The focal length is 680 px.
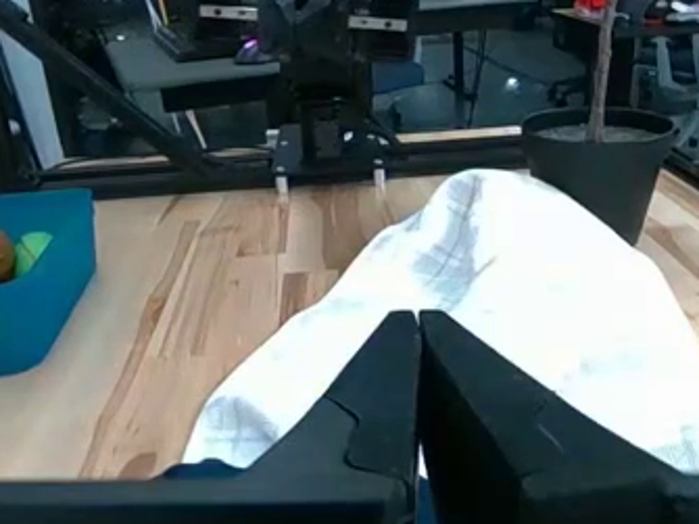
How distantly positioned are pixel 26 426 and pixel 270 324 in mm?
165

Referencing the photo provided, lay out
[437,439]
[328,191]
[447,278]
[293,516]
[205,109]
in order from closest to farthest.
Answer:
1. [293,516]
2. [437,439]
3. [447,278]
4. [328,191]
5. [205,109]

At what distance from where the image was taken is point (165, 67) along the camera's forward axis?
3.950ft

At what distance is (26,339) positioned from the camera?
436 millimetres

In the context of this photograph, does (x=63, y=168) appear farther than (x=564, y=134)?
Yes

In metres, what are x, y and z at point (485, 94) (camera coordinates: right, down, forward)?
(0.813, -1.003, 3.984)

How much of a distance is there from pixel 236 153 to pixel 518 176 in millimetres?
401

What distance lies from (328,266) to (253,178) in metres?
0.233

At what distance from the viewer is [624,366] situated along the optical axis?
0.362m

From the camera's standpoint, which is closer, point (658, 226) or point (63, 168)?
point (658, 226)

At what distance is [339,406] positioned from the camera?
0.072 metres

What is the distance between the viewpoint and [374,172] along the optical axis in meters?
0.749

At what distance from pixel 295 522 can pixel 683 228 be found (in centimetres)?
62.9

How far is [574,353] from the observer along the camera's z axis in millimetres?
384

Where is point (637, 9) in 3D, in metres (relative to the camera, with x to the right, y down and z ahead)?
(1.053, -0.923, 2.391)

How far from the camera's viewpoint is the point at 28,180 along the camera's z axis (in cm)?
75.8

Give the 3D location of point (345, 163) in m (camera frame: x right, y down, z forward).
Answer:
(-0.004, -0.111, 0.752)

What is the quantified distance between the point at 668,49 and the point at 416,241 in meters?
3.499

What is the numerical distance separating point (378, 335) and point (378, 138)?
2.320 feet

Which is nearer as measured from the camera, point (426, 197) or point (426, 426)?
point (426, 426)

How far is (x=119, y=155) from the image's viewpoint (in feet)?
2.797

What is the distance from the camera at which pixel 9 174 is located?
741mm

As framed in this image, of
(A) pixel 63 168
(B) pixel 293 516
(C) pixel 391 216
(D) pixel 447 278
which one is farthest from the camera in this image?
(A) pixel 63 168
